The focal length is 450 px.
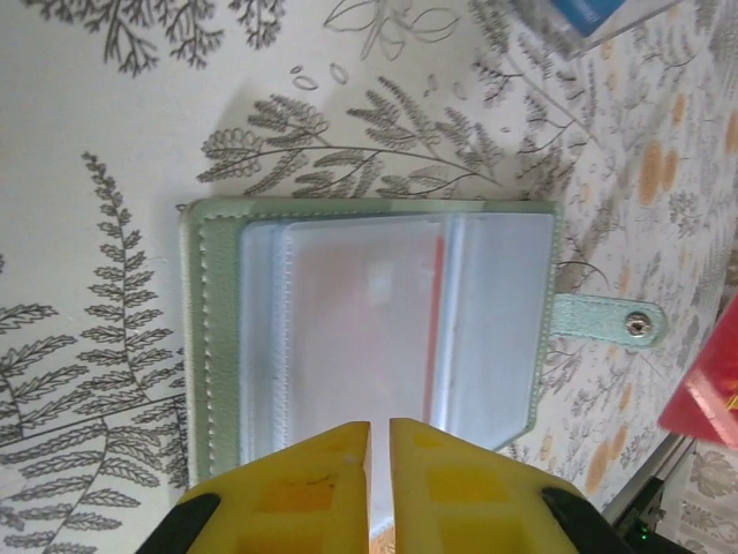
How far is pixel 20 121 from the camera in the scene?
0.07 meters

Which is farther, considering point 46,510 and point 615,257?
point 615,257

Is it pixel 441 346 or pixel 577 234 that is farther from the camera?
pixel 577 234

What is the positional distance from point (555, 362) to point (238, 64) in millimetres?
203

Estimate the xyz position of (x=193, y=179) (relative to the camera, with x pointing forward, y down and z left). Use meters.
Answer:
(0.088, -0.019, 0.036)

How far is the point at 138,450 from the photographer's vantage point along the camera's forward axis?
91mm

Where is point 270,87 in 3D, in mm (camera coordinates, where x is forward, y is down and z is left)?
(96, -41, 22)

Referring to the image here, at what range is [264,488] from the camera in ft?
0.22

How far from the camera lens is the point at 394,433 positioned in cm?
8.3

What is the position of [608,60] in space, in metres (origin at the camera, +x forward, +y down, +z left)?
(0.206, -0.101, -0.109)

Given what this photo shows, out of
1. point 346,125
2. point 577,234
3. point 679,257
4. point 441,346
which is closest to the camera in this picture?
point 346,125

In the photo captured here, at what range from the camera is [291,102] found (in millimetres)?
100

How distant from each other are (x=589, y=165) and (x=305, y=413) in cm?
18.2

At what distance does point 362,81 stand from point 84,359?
0.286 ft

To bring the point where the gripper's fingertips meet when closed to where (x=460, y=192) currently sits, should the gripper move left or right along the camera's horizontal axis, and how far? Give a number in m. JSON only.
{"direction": "right", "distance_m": 0.027}

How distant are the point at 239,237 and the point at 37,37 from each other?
0.04 m

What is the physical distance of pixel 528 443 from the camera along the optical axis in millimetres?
225

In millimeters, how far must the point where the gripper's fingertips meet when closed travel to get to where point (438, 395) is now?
56

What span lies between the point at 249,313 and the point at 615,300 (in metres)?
0.17

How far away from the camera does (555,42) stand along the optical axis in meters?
0.17

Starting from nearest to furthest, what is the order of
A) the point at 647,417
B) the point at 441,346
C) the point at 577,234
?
the point at 441,346 < the point at 577,234 < the point at 647,417

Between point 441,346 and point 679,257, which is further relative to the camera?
point 679,257

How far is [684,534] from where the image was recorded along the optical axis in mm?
632

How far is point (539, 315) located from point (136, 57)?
0.17 metres

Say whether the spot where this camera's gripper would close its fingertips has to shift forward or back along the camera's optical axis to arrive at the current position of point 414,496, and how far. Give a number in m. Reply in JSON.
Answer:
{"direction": "back", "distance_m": 0.031}

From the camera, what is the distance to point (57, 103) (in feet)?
0.23

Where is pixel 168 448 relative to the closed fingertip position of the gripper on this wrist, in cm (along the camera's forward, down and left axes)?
(0.2, 0.2, 4.5)
